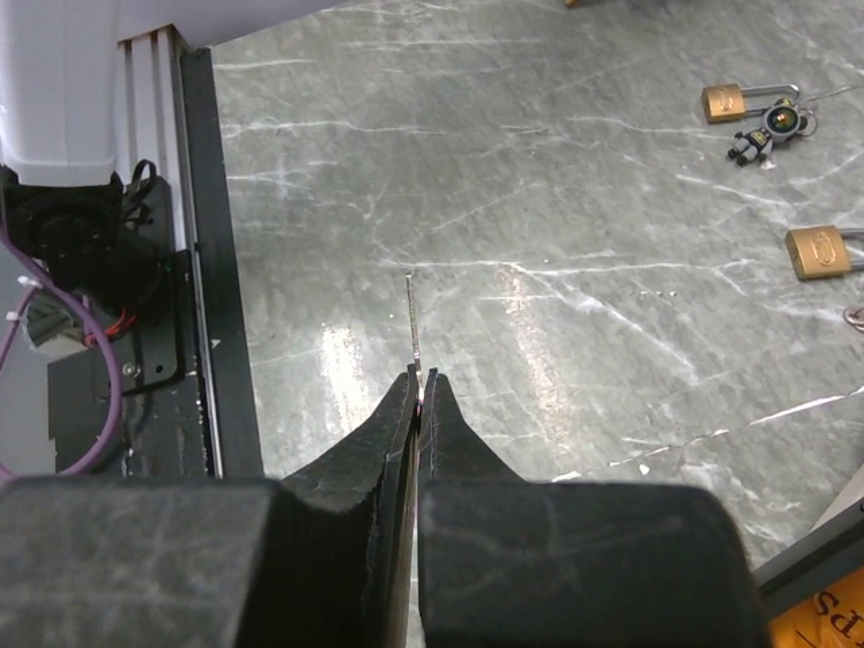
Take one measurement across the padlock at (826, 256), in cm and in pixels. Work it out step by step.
Physical size ≈ 3.9 cm
Opposite edges: (823, 225), (829, 278)
Size in the image = √((829 − 823)² + (278 − 225)²) = 53 px
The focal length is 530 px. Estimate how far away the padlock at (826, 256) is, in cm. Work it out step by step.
Depth = focal length × physical size ÷ size in the image = 530 × 3.9 ÷ 53 = 39.0 cm
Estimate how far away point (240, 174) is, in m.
0.483
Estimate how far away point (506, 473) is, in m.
0.080
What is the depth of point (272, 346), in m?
0.416
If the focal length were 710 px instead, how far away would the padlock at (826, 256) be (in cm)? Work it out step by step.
Depth = focal length × physical size ÷ size in the image = 710 × 3.9 ÷ 53 = 52.2 cm
